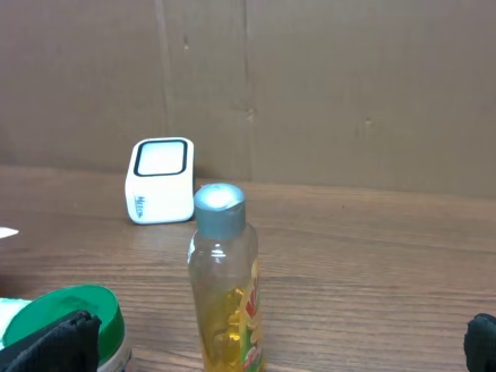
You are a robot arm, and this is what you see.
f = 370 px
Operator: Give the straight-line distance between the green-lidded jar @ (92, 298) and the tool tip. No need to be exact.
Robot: About 21 cm straight-line.
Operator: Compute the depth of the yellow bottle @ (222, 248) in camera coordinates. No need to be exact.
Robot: The yellow bottle sits about 23 cm away.
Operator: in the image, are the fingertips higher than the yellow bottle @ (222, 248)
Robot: No.
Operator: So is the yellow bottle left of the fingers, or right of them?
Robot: Looks like left.
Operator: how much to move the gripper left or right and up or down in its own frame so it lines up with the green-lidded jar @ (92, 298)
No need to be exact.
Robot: Move the gripper 14 cm to the left and 10 cm down.
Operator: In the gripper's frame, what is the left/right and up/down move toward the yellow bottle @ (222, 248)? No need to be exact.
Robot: To center the yellow bottle @ (222, 248) on the tool axis, the gripper moves 4 cm to the left and 5 cm down.
